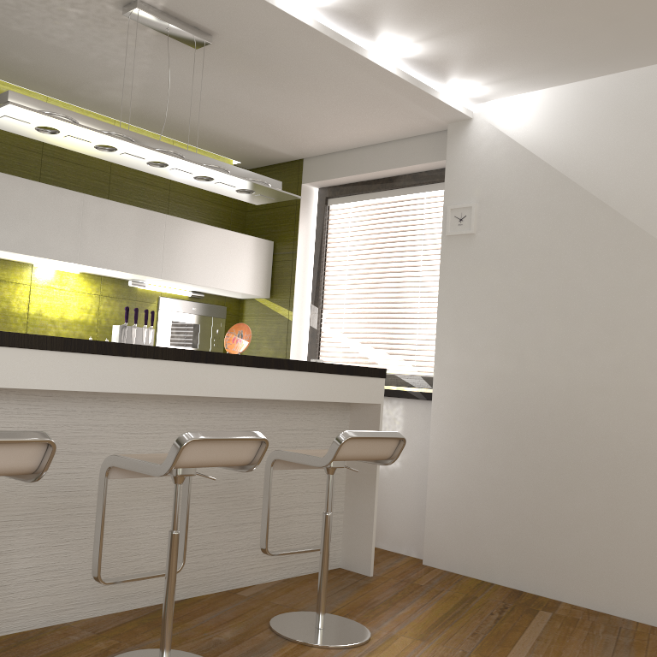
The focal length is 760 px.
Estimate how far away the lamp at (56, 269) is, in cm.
484.0
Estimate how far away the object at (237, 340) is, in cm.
411.0
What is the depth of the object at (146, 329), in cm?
514.3
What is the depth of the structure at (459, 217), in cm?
451.1
